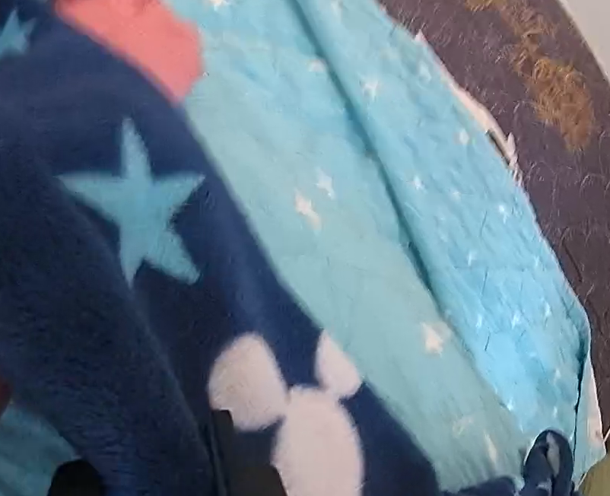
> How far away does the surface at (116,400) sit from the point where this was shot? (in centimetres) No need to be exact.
9 cm
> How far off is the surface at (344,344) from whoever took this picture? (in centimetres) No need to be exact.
24 cm
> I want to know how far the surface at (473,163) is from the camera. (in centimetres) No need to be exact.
60 cm
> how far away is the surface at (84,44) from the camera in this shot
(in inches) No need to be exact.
6 in
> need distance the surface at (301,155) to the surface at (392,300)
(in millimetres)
151 mm
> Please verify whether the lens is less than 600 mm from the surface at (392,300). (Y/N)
Y
